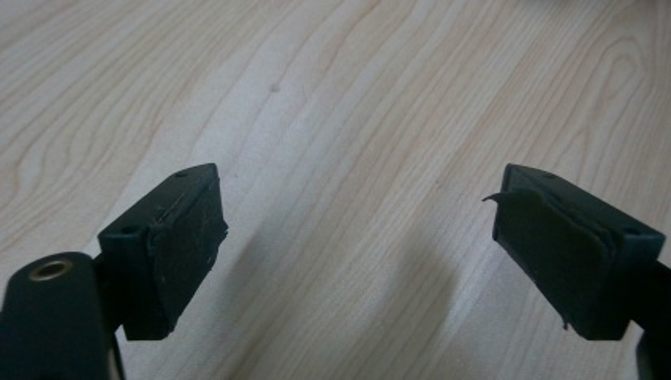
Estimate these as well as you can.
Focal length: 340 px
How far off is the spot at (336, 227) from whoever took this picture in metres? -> 0.118 m
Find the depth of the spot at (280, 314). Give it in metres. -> 0.106 m
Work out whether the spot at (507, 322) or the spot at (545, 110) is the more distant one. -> The spot at (545, 110)
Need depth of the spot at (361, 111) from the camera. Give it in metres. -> 0.138 m
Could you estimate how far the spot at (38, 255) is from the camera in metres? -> 0.108 m
